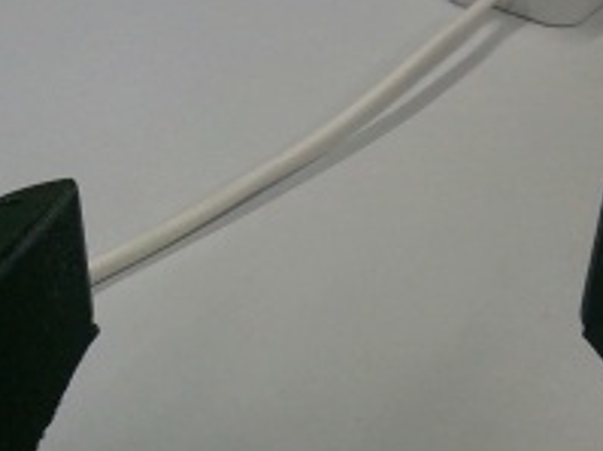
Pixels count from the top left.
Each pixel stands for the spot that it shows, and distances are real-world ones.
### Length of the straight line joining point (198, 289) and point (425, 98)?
0.143 m

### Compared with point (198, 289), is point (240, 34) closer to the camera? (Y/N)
N

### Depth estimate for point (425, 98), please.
0.291 m

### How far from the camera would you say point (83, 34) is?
0.333 m

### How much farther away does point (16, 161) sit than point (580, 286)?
0.045 m

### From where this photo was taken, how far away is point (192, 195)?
0.241 m

